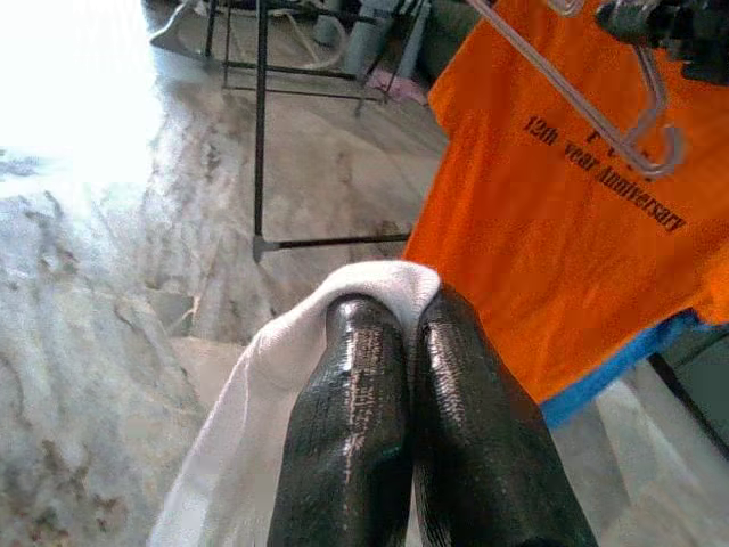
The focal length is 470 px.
Compute the depth of the point at (553,165) in camera coordinates.
0.548m.
Compute the depth of the point at (25,305) in camera coordinates.
0.816m.
Compute the depth of the white cloth at (286,377) in camera coordinates.
0.103m.
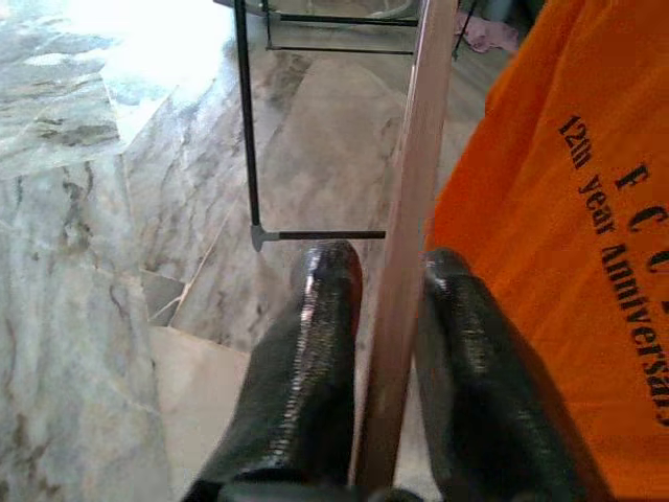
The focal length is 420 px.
Compute the depth of the point at (399,357) in camera coordinates.
0.073m.
Compute the depth of the point at (618,229) in camera coordinates.
0.278m.
Compute the depth of the point at (347,363) in camera coordinates.
0.069m.
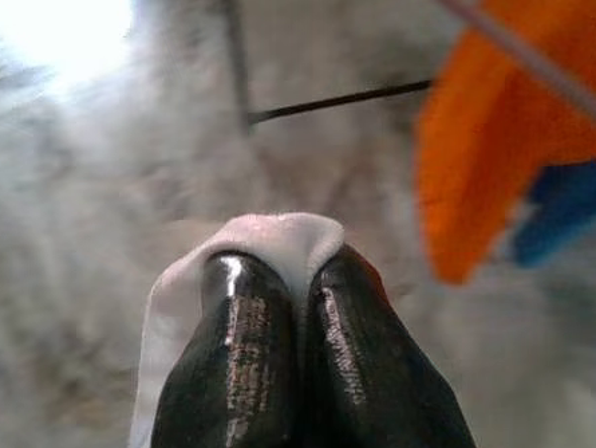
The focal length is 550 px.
Compute the depth of the white cloth at (263,239) in camera coordinates.
0.084m.
Compute the depth of the point at (90,313) in camera coordinates.
0.839m.
Compute the depth of the point at (117,230) in camera coordinates.
0.926m.
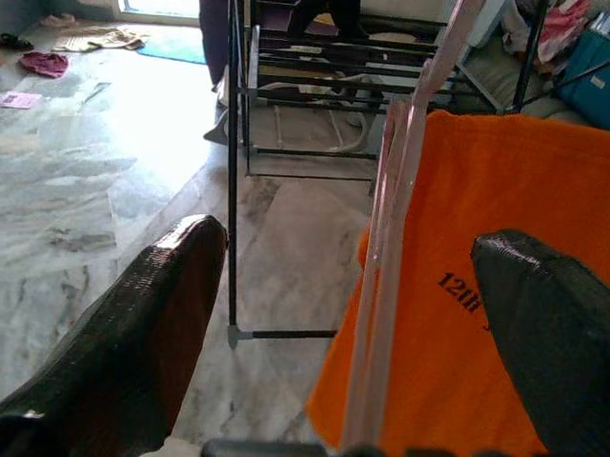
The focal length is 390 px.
Compute the depth of the point at (3,137) in camera coordinates.
1.327m.
Compute the depth of the point at (157,263) in camera coordinates.
0.071m.
Compute the depth of the point at (75,103) in camera coordinates.
1.530m.
